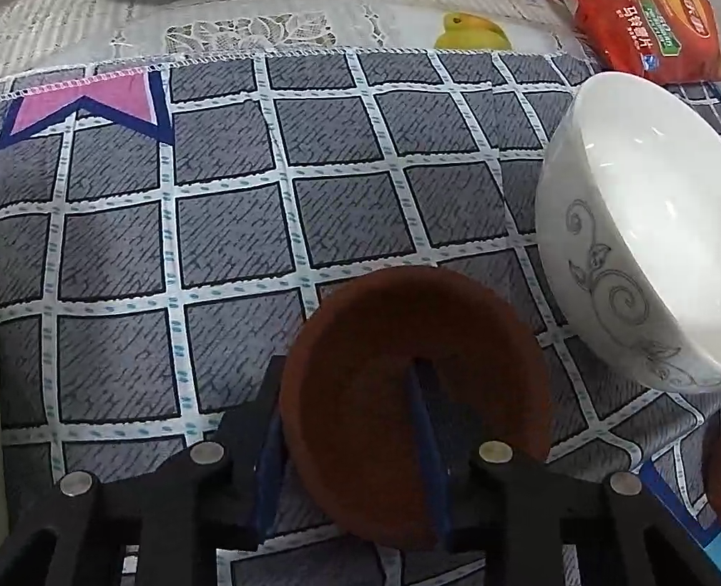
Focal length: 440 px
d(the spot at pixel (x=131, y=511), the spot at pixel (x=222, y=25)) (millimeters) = 197
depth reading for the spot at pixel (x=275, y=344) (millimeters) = 130
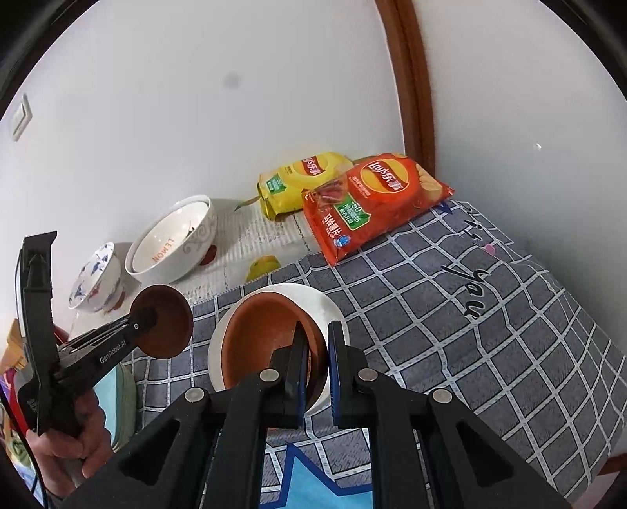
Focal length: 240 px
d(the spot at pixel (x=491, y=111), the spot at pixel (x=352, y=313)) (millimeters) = 394
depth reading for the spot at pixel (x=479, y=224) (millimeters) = 277
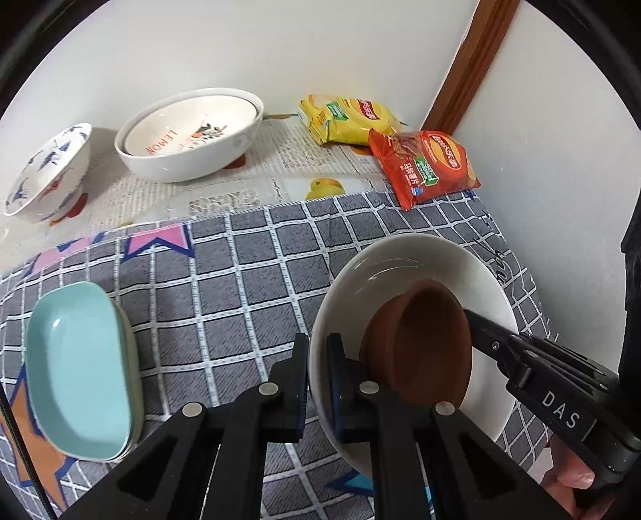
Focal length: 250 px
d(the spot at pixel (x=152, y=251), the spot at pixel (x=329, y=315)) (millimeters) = 206
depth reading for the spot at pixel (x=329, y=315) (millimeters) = 95
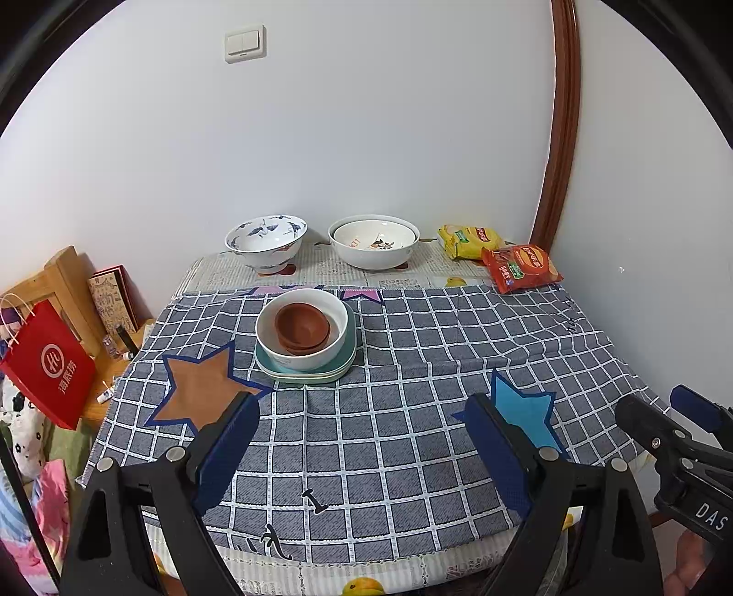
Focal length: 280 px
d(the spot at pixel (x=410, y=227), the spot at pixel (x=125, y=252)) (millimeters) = 813
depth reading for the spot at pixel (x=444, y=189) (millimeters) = 648
